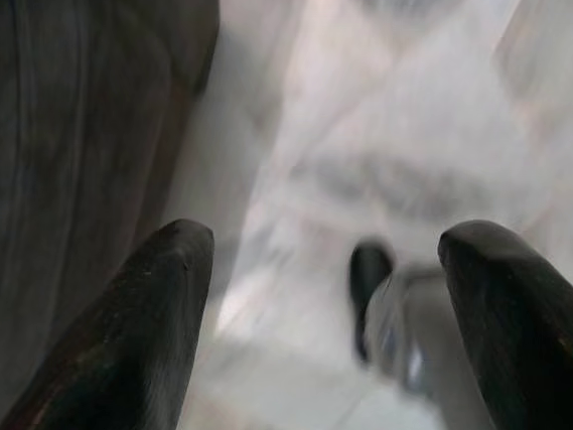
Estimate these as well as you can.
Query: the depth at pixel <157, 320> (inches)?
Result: 2.6
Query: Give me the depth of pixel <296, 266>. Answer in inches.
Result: 25.3
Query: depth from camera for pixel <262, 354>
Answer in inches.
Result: 25.3
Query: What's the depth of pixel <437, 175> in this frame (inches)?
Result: 24.8
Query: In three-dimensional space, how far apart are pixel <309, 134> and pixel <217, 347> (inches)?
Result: 14.5
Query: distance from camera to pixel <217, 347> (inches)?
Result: 25.6
